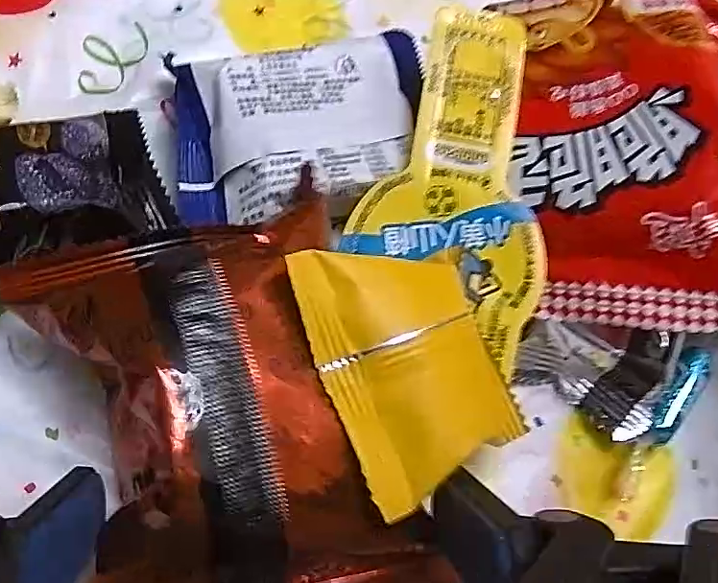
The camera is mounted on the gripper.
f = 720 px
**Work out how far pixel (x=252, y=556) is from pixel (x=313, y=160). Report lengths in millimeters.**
105 mm

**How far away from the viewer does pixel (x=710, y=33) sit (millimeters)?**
187 mm

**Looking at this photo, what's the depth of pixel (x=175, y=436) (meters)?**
0.134 m

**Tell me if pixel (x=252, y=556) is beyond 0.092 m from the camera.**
Yes

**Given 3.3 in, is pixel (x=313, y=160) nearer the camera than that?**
No

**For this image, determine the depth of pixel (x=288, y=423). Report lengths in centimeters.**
14.0 cm

